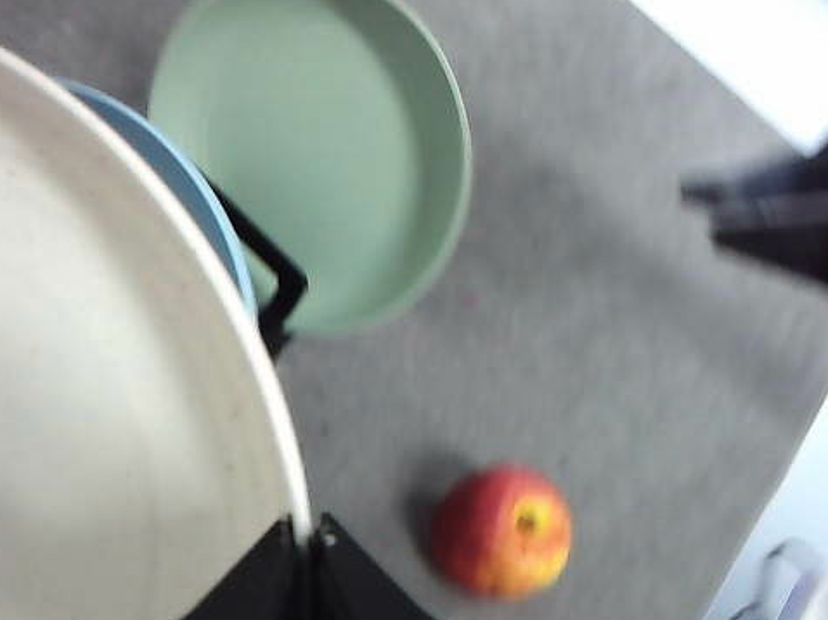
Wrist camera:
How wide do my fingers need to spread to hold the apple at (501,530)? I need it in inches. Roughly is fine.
roughly 3 in
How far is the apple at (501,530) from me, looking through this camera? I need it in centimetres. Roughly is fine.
roughly 42 cm
